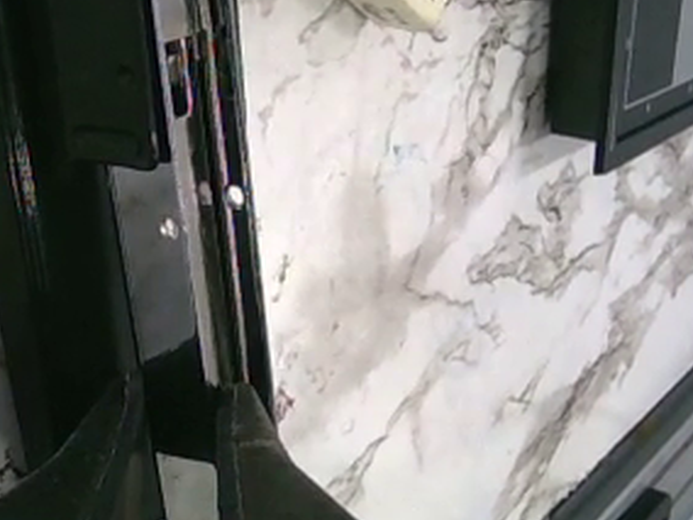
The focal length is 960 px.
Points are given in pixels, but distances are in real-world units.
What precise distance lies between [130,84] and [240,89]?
1.7 cm

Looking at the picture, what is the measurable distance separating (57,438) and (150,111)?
56mm

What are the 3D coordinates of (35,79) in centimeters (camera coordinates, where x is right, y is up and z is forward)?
(-4.2, 2.5, 12.6)

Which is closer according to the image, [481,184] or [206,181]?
[206,181]

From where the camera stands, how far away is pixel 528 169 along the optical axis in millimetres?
285

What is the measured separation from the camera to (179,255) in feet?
0.465

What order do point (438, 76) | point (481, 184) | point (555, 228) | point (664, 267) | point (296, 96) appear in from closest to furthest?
1. point (296, 96)
2. point (438, 76)
3. point (481, 184)
4. point (555, 228)
5. point (664, 267)

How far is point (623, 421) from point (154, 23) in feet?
1.101

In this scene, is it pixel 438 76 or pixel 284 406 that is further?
pixel 438 76

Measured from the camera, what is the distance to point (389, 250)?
0.232 m

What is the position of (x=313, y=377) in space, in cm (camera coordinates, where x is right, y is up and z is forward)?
(-0.8, -2.7, 21.7)

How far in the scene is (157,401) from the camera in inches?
5.81

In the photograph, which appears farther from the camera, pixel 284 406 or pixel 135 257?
pixel 284 406

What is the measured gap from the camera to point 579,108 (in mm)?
275

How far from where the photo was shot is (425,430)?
0.268m

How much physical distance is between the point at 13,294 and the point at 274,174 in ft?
0.225

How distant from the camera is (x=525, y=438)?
1.071ft

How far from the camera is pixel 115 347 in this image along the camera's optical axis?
143 mm

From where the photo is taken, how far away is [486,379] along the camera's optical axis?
292 millimetres

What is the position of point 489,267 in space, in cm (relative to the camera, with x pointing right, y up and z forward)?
(3.9, -0.2, 27.7)

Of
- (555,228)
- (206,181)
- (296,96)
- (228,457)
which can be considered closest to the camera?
(228,457)

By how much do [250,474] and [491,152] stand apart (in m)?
0.177

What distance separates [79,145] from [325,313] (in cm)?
9.7
